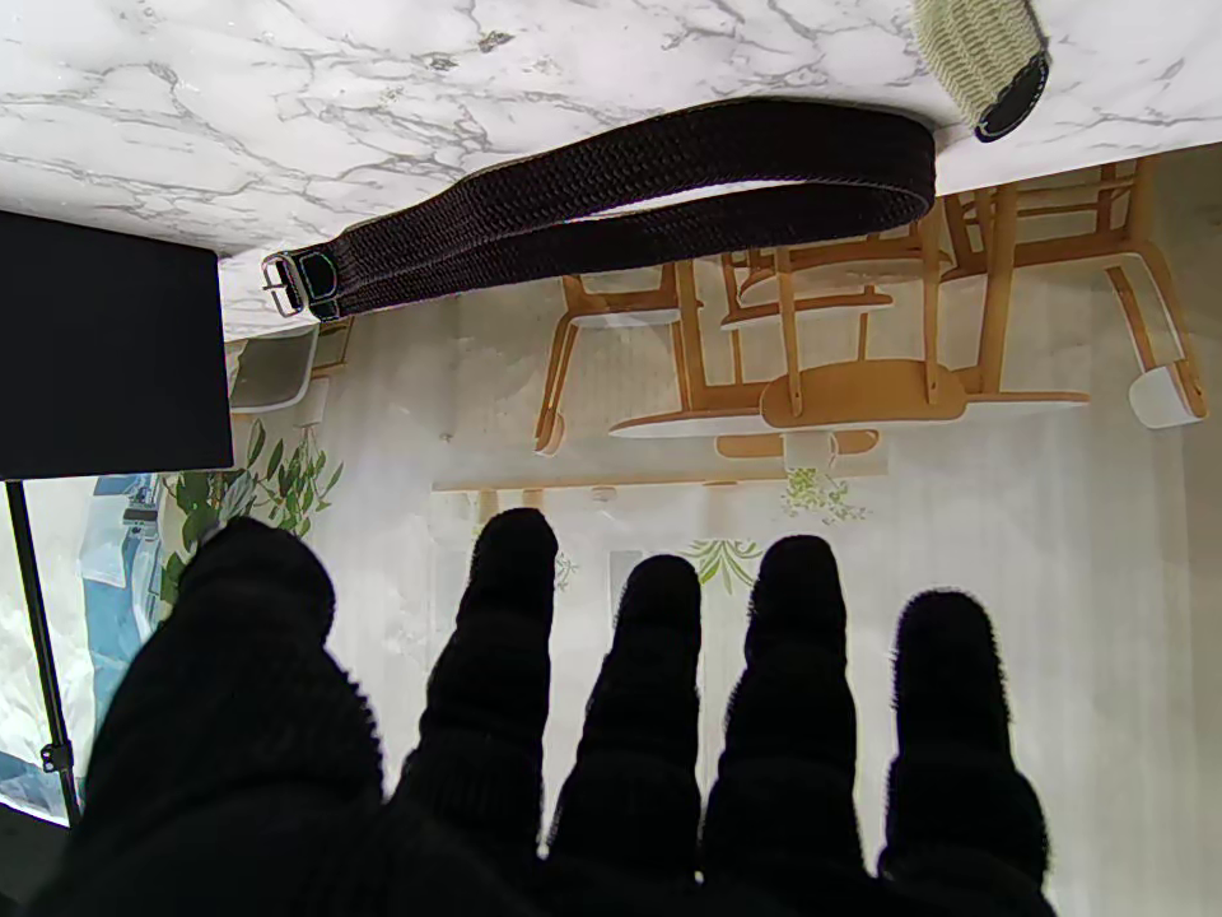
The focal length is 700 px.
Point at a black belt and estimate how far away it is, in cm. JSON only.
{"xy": [502, 231], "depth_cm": 36.6}
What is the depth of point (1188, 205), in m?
0.568
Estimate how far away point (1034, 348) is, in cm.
60.0
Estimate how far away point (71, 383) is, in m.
0.403
